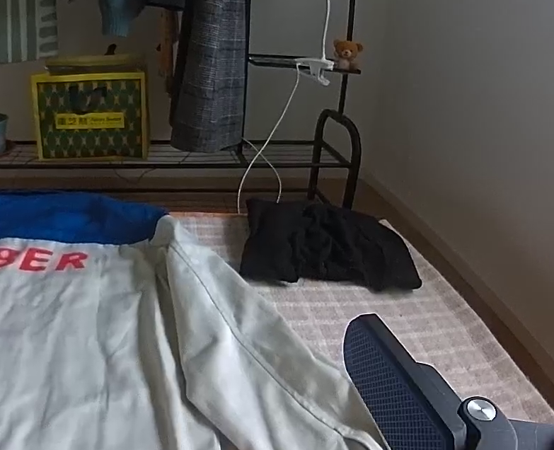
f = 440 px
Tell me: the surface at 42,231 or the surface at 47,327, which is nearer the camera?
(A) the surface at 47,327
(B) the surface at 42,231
A
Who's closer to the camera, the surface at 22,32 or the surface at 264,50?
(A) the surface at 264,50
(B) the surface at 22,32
B
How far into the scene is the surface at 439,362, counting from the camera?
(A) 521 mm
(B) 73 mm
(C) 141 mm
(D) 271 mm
A
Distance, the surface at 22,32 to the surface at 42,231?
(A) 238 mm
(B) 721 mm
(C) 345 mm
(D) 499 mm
B
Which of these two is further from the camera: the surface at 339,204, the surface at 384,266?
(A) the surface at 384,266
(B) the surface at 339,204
B
